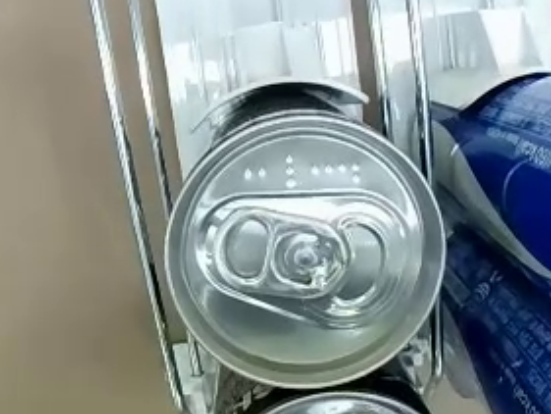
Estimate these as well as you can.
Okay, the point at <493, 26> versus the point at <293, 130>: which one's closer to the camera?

point at <293, 130>

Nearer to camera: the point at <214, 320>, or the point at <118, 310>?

point at <214, 320>

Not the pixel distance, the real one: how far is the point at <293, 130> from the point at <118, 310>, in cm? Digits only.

15.8

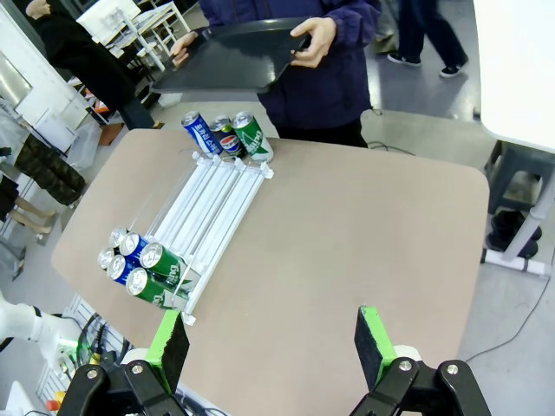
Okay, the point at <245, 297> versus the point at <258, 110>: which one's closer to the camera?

point at <245, 297>

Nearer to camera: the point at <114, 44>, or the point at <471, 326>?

point at <471, 326>

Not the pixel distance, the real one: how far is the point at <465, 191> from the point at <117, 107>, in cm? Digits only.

252.2

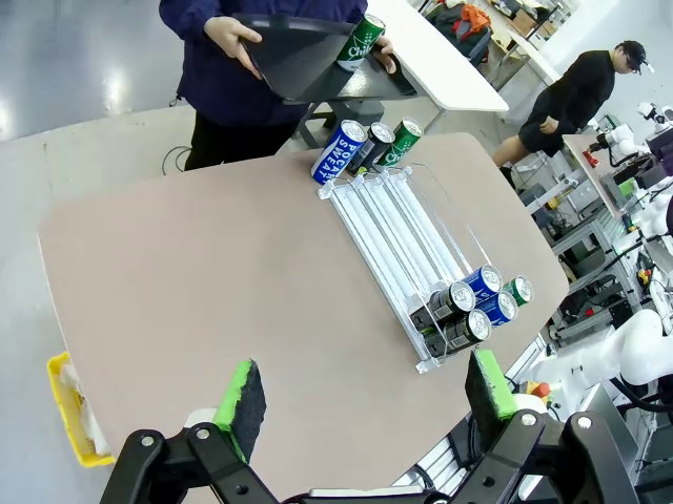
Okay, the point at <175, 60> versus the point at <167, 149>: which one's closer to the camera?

point at <167, 149>

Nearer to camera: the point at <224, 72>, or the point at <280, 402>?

point at <280, 402>

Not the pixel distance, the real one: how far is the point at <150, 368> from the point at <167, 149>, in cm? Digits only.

147.7

